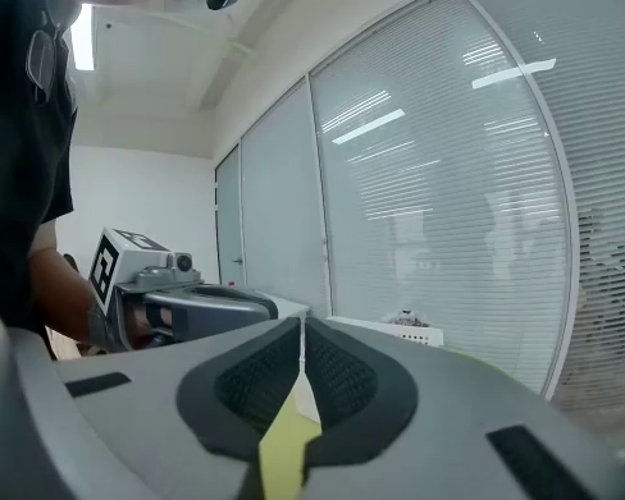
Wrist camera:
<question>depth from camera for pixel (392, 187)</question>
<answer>~81 cm.</answer>
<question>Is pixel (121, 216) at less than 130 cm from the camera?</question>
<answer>No.</answer>
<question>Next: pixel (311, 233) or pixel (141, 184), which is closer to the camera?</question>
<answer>Pixel (311, 233).</answer>
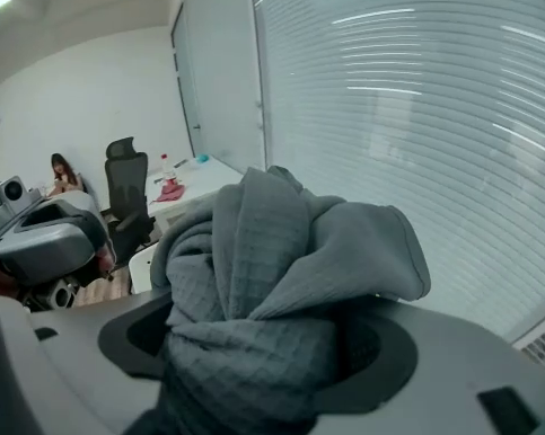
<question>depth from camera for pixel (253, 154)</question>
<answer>~87 cm.</answer>
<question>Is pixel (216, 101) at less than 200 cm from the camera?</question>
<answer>Yes.</answer>
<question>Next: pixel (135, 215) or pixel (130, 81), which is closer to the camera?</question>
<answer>Pixel (135, 215).</answer>
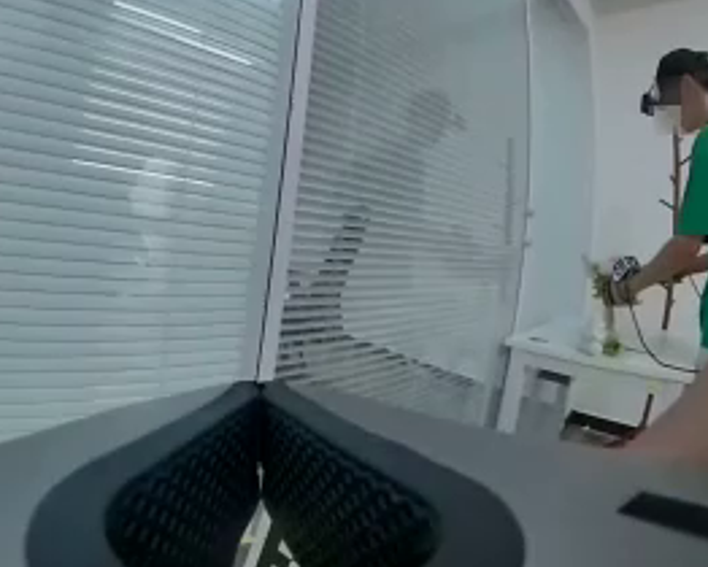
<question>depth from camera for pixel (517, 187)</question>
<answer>~134 cm.</answer>
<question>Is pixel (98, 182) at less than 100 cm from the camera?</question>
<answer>Yes.</answer>
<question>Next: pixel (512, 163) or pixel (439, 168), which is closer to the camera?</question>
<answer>Pixel (439, 168).</answer>
